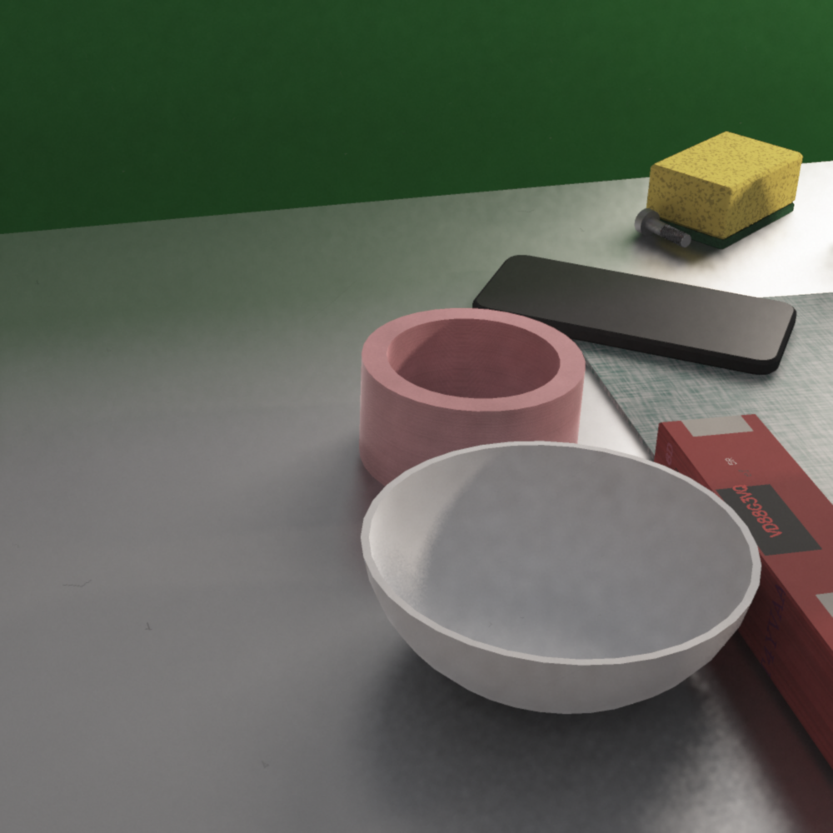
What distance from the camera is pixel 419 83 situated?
1.12 m

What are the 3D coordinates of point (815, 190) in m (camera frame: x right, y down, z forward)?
(0.252, -0.143, 1.054)

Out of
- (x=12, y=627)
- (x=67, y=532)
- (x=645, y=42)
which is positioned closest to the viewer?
(x=12, y=627)

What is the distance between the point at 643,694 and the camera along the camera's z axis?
56.1 cm

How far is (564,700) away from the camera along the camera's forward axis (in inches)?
21.84

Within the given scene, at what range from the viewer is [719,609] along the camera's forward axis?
0.61 metres

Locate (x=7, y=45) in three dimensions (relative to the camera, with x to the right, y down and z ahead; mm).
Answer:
(-250, -227, 1019)

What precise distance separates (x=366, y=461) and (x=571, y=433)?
0.09 metres

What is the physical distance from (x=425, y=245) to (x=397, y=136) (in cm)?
20.3

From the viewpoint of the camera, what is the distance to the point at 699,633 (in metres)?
0.61

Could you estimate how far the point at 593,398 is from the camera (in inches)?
31.53

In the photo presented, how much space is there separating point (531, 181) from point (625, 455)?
0.56 m

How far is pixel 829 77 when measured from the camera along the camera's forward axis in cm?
122.1

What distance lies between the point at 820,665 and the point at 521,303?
1.107 feet

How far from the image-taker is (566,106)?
116.3 cm

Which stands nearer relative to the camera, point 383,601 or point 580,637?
point 383,601
